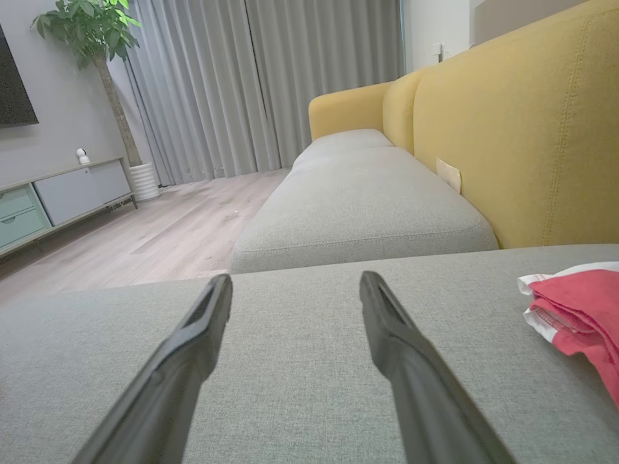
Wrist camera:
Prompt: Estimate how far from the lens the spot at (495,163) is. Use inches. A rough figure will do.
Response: 26 inches

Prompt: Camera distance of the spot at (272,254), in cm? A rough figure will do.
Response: 66 centimeters

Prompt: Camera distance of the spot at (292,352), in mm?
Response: 278 millimeters

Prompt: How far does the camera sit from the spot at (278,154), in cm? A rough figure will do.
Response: 377 centimeters

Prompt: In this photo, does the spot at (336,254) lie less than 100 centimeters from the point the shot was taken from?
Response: yes

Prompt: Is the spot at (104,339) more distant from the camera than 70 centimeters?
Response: no

